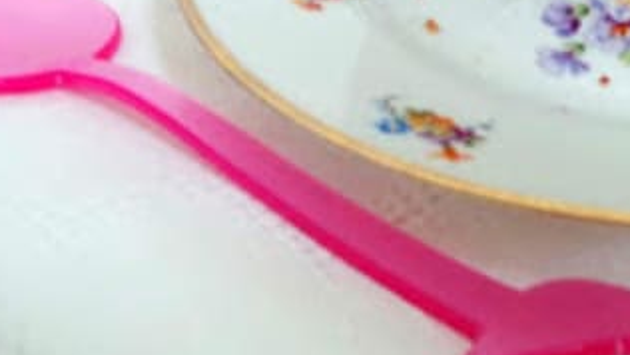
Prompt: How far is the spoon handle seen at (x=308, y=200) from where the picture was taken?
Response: 27.3 centimeters

